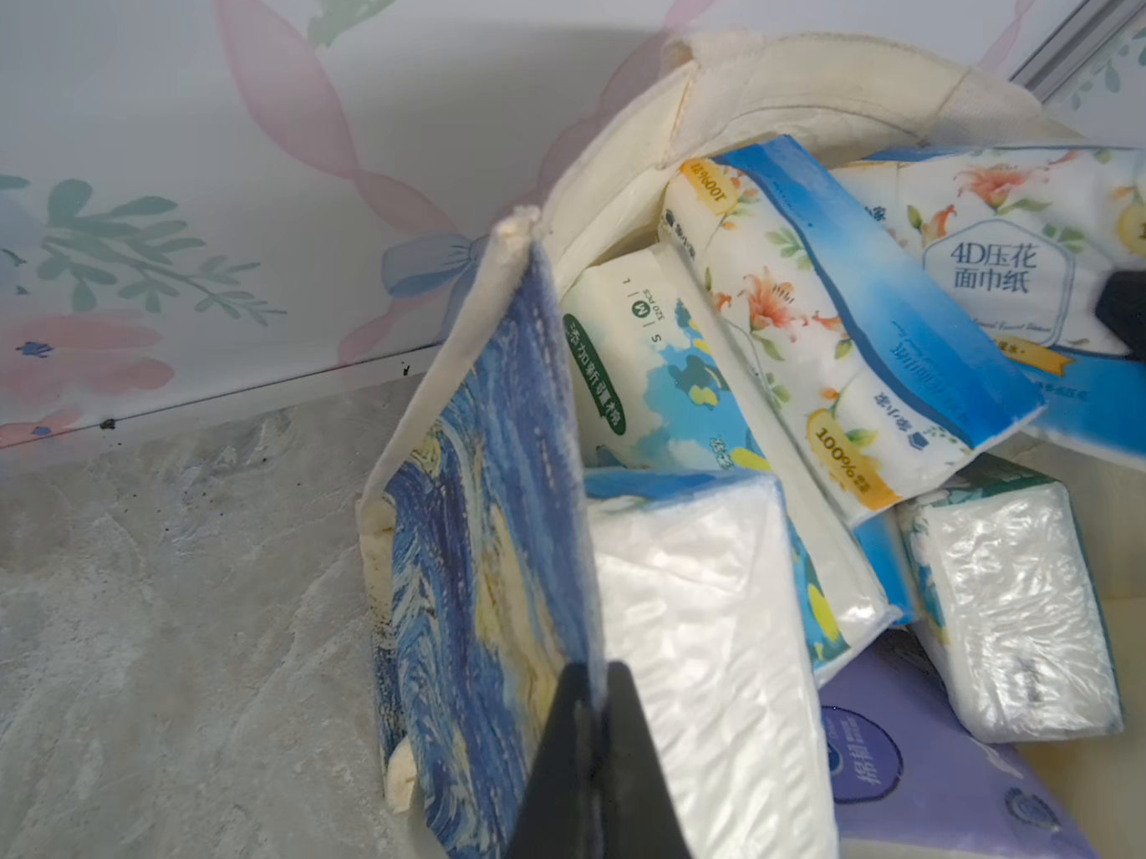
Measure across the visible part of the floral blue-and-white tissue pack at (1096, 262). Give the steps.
Real size: about 10.0 cm
Edge pixels: (1092, 453), (1099, 147)
Size in the image = sqrt((1099 - 1092)^2 + (453 - 147)^2) = 306 px
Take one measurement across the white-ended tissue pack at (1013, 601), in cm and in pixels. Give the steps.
Real size: about 6.3 cm
Edge pixels: (922, 623), (1091, 583)
Size in the image = sqrt((1091 - 922)^2 + (623 - 583)^2) = 174 px
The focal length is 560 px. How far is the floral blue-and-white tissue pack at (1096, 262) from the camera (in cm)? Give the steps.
Distance = focal length * real size / size in the image = 560 * 10.0 / 306 = 18.3 cm
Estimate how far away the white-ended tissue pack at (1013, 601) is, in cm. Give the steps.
Distance = focal length * real size / size in the image = 560 * 6.3 / 174 = 20.3 cm
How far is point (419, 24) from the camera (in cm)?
24.3
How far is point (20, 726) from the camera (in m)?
0.255
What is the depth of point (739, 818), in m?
0.116
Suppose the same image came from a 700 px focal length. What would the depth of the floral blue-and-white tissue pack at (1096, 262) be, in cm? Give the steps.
Distance = focal length * real size / size in the image = 700 * 10.0 / 306 = 22.9 cm
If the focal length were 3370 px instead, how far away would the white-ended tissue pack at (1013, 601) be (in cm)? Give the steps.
Distance = focal length * real size / size in the image = 3370 * 6.3 / 174 = 122.0 cm
